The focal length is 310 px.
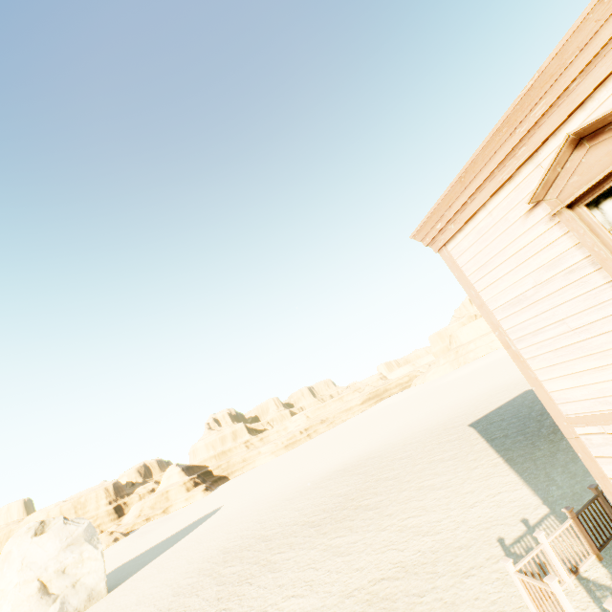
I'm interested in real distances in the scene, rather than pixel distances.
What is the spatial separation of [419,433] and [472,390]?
46.9 feet

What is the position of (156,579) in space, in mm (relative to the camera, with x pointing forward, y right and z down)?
(21156, -10347, 18941)

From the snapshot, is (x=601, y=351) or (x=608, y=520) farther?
(x=608, y=520)

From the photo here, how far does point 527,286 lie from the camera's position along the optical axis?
4.02m

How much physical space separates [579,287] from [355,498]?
18722mm

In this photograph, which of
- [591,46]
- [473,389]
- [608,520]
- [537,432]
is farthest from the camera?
[473,389]

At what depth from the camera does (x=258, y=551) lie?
56.0ft

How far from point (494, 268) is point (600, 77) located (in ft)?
7.22

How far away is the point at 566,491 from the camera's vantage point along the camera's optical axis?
9.31 meters

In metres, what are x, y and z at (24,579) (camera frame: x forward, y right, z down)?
(21.61, -19.89, 19.35)

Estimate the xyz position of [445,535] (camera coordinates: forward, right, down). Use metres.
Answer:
(10.11, 4.60, 7.57)

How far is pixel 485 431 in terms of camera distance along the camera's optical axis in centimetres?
1902

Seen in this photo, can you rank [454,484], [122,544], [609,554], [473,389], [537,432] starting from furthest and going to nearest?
1. [122,544]
2. [473,389]
3. [537,432]
4. [454,484]
5. [609,554]

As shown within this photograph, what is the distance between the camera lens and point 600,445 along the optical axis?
12.5ft

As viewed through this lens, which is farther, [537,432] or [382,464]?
[382,464]

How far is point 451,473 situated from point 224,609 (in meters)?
11.4

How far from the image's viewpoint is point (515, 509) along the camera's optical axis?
9.67 meters

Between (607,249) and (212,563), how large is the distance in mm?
24310

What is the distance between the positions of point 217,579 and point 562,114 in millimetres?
21658

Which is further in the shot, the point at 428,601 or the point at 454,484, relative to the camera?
the point at 454,484

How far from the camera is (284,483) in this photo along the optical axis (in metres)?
35.8

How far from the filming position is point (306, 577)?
11.7m

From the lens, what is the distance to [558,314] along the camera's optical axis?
3779 mm
